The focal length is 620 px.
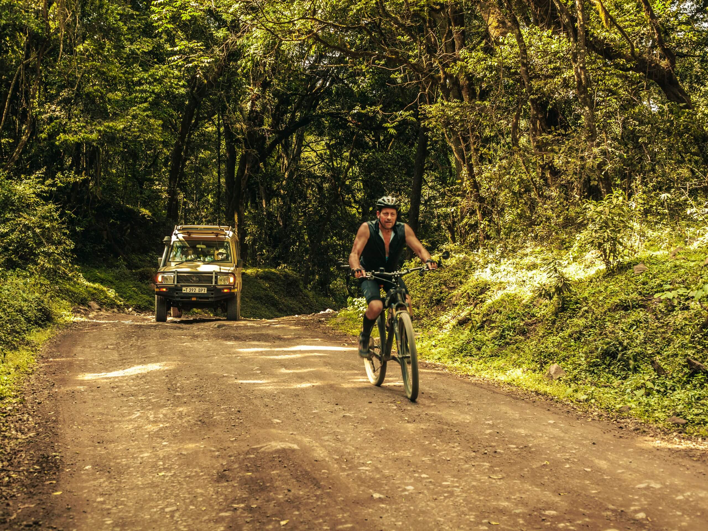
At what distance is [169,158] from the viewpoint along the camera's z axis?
32.1 meters

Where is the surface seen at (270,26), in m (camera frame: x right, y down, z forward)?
(-1.99, -5.66, 14.77)

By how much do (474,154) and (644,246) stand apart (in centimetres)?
581

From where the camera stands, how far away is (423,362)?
10.0 m

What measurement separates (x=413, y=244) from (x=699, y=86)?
12982mm

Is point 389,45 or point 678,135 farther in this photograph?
point 389,45

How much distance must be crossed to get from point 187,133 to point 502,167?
19084mm

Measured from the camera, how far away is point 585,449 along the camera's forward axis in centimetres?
518

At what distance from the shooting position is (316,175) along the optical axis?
3244 cm

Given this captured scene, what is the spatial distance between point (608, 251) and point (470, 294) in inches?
128

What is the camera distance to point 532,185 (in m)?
13.0

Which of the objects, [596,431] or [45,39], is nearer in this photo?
[596,431]

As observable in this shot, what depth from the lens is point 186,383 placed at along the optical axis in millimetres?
7391

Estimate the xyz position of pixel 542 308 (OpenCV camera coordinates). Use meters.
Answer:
(2.98, 0.68, 9.87)

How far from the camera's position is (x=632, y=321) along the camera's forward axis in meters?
8.01

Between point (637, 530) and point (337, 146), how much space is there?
27799 millimetres

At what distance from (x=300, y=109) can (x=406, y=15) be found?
47.5ft

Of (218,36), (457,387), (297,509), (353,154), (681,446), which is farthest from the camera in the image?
(353,154)

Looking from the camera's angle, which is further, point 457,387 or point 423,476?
point 457,387

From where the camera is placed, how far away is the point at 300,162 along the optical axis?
34344 mm

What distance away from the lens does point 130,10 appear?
910 inches

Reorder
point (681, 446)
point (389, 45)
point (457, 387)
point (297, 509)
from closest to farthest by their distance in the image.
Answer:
point (297, 509)
point (681, 446)
point (457, 387)
point (389, 45)

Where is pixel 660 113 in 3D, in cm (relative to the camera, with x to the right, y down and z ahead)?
(601, -298, 1224)
